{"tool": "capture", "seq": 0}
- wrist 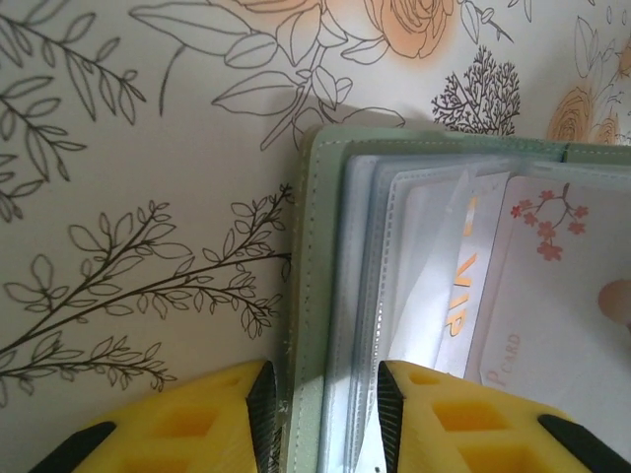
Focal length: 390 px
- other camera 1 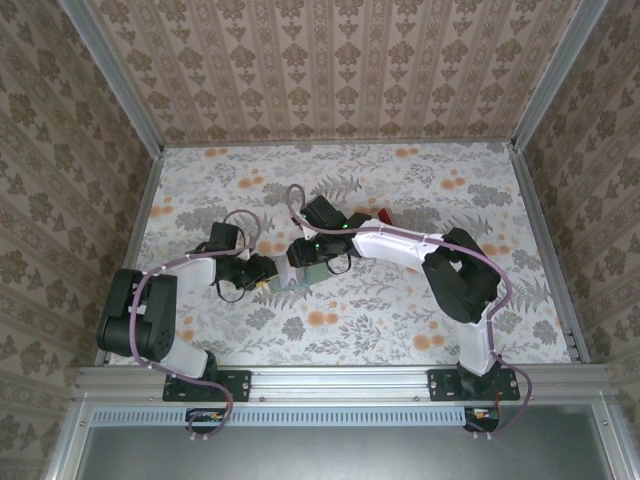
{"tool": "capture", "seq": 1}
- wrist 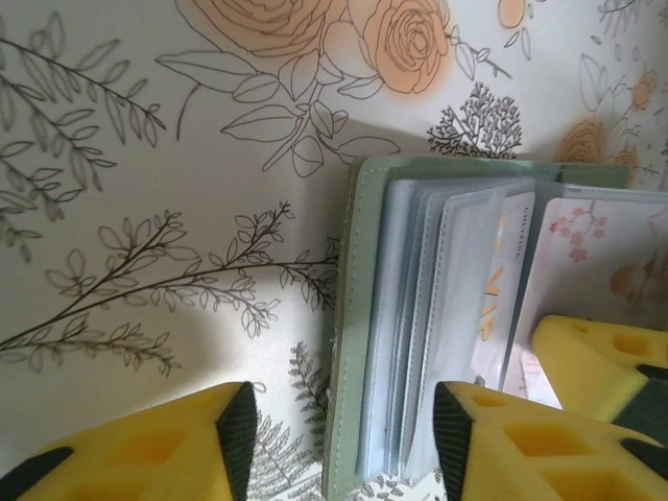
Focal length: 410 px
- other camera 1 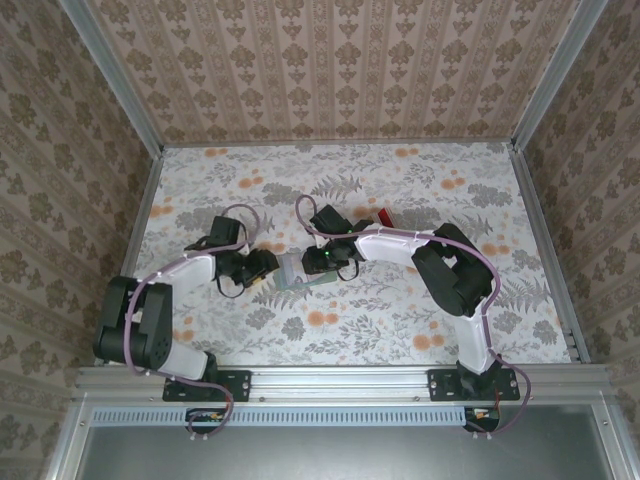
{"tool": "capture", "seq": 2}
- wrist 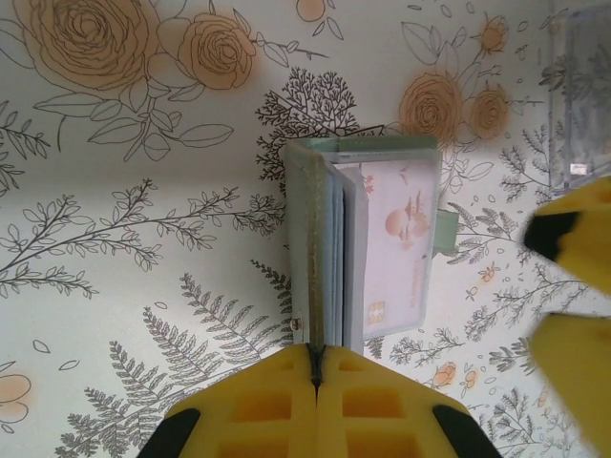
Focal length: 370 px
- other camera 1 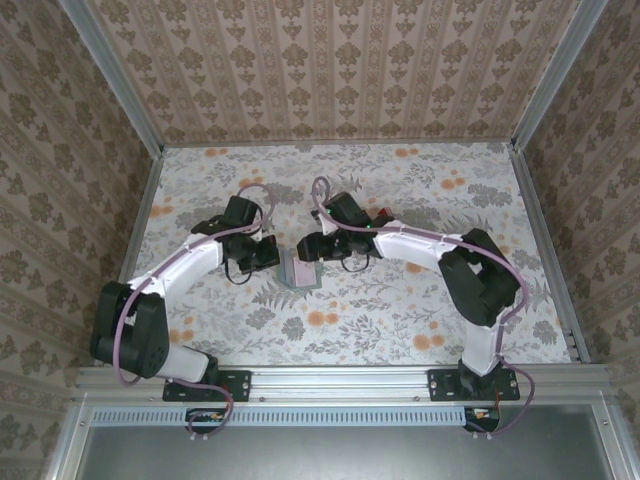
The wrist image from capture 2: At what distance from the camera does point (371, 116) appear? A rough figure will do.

17 centimetres, roughly.

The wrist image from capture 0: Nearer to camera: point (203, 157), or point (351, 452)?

Point (203, 157) is nearer the lens.

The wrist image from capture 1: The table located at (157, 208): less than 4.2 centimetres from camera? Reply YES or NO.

NO

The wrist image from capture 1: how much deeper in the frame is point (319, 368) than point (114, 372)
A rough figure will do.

Depth difference is 3 centimetres.

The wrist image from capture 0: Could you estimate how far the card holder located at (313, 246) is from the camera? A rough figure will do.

The camera is 9 centimetres from the card holder located at (313, 246).

